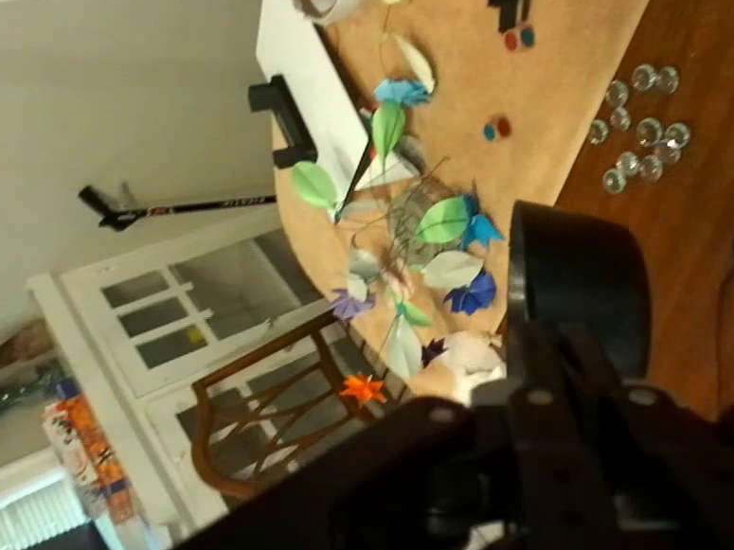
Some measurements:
[request] Is it the case that the spot at (237, 443) lies farther from the camera than the spot at (395, 149)?
[A] No
[B] Yes
[reply] B
[request] Is it the case that the spot at (114, 284) lies farther from the camera than the spot at (359, 365)?
[A] No
[B] Yes
[reply] B
[request] Is it the case that the spot at (172, 439) lies farther from the camera than the spot at (6, 293)?
[A] No
[B] Yes
[reply] A
